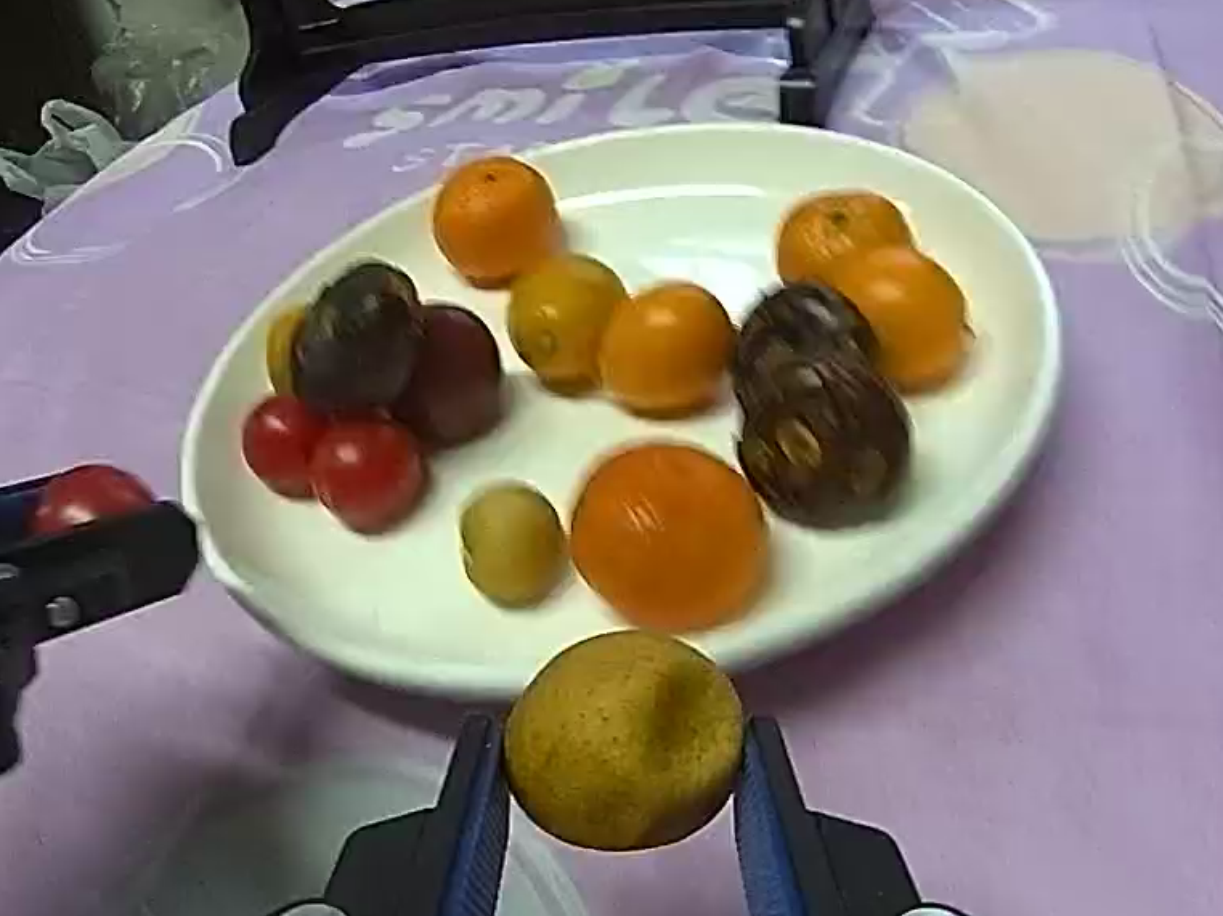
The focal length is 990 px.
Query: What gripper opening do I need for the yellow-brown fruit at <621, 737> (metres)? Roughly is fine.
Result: Close to 0.03 metres.
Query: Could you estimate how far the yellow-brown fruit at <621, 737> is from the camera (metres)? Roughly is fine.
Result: I'd estimate 0.11 metres.
